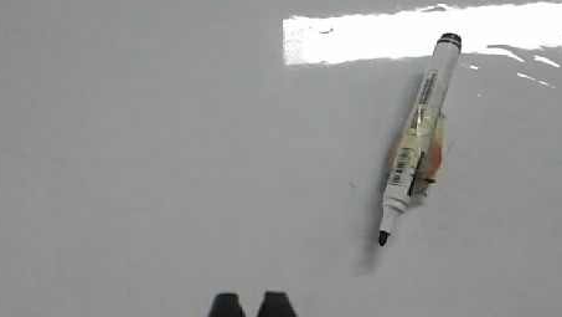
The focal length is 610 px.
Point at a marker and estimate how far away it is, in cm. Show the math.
Location: (416, 141)
Endpoints: (399, 136), (439, 144)
Apparent span = √((439 − 399)² + (144 − 136)²) = 41 px
Actual span ≈ 2.5 cm
Depth = focal length × actual span ÷ apparent span = 610 × 2.5 ÷ 41 = 37.2 cm
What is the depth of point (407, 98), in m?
0.38
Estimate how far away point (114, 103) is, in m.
0.37
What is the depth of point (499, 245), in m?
0.35
